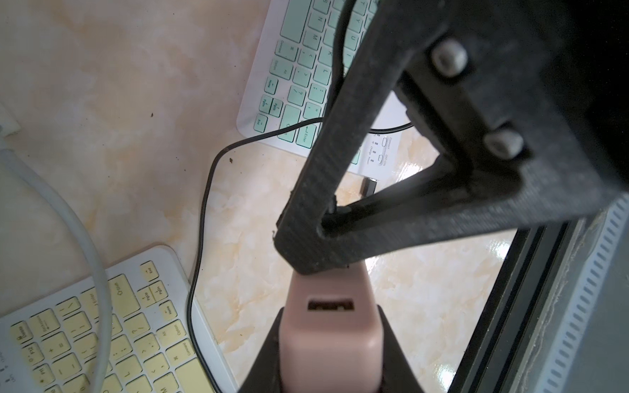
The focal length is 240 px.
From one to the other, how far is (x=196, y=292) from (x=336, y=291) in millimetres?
181

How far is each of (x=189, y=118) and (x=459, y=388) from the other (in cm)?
36.4

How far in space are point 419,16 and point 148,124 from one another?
0.724ft

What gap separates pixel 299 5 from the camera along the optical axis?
8.37 inches

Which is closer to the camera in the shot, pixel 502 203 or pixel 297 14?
pixel 502 203

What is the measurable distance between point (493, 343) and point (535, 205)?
29.6cm

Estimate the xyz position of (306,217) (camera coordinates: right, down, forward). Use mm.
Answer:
(-2, 5, 67)

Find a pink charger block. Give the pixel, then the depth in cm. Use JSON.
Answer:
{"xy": [329, 357], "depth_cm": 5.7}

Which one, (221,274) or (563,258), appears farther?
(563,258)

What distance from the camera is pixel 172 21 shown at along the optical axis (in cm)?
20.0

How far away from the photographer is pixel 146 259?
19.9 centimetres

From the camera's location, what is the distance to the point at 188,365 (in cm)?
20.5

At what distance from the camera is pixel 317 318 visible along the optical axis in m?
0.061

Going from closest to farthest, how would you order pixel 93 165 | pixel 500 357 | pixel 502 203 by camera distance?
pixel 502 203, pixel 93 165, pixel 500 357

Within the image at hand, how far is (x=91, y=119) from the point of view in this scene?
19.3 centimetres

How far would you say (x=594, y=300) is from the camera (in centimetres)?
27.6

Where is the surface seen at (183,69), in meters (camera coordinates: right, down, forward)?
(-0.110, -0.100, 0.202)

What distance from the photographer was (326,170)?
62mm
